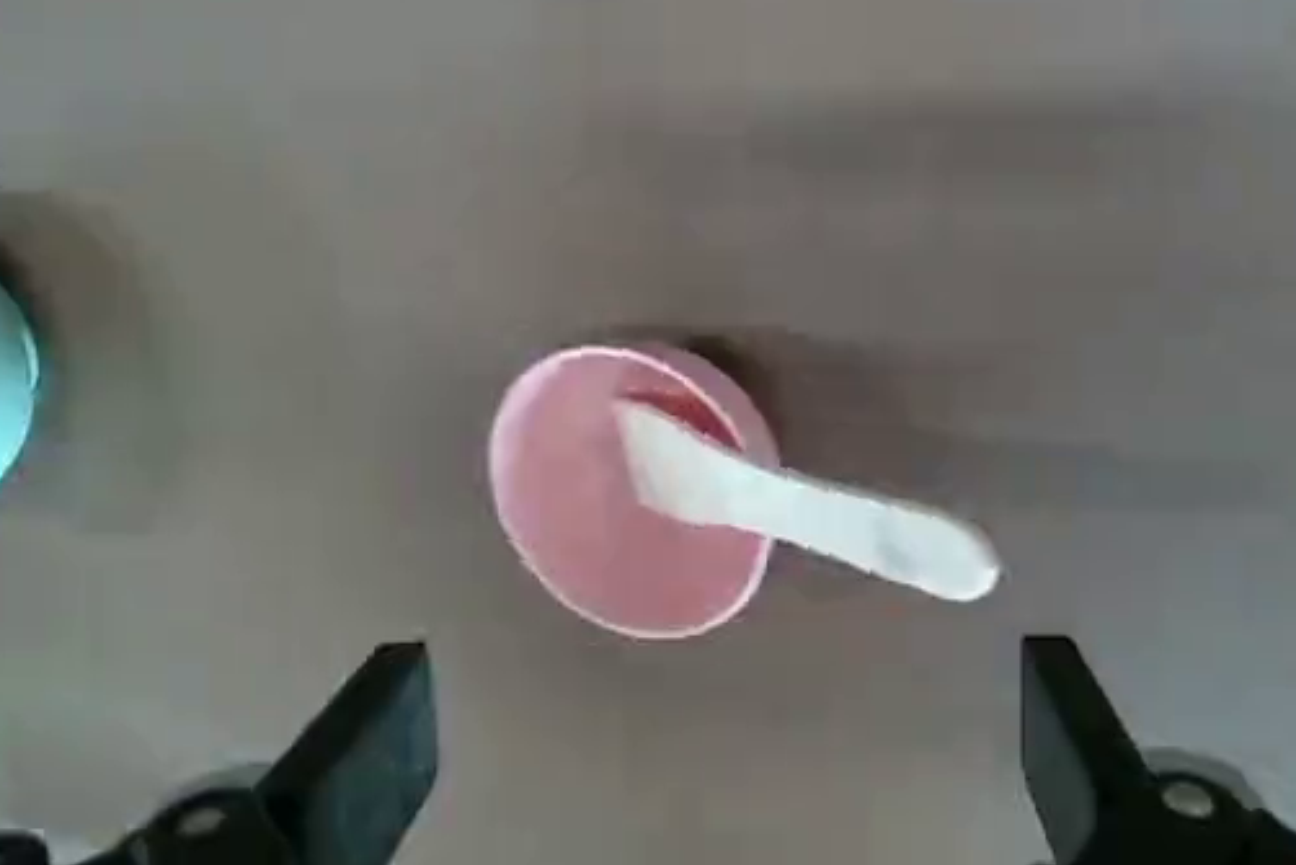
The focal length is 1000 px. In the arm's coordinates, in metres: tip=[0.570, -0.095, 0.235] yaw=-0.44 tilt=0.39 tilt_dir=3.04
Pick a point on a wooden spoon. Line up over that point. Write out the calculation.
Wooden spoon: at (853, 520)
Spot straight below the gripper: (999, 300)
Gap right in the image: about -0.029 m
Gap up in the image: about -0.052 m
Image right, in the arm's axes = (cos(yaw), sin(yaw)) = (cos(-0.44), sin(-0.44)) = (0.905, -0.426)
Image up, in the arm's axes = (-sin(yaw), cos(yaw)) = (0.426, 0.905)
Move = gap right * image right + gap up * image up = -0.029 * (0.905, -0.426) + (-0.052) * (0.426, 0.905) = (-0.048, -0.035) m
New position = tip + move = (0.570, -0.095) + (-0.048, -0.035) = (0.522, -0.130) m
Distance to move = sqrt((-0.048)^2 + (-0.035)^2) = 0.059 m
Lined up before moving (within 0.02 m)? 0.059 >= 0.02, so no
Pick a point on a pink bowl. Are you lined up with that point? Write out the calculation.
Pink bowl: at (628, 538)
Spot straight below the gripper: (999, 300)
Gap right in the image: about -0.147 m
Gap up in the image: about -0.109 m
Image right, in the arm's axes = (cos(yaw), sin(yaw)) = (cos(-0.44), sin(-0.44)) = (0.905, -0.426)
Image up, in the arm's axes = (-sin(yaw), cos(yaw)) = (0.426, 0.905)
Move = gap right * image right + gap up * image up = -0.147 * (0.905, -0.426) + (-0.109) * (0.426, 0.905) = (-0.179, -0.036) m
New position = tip + move = (0.570, -0.095) + (-0.179, -0.036) = (0.391, -0.131) m
Distance to move = sqrt((-0.179)^2 + (-0.036)^2) = 0.183 m
Lined up (within 0.02 m)? 0.183 >= 0.02, so no
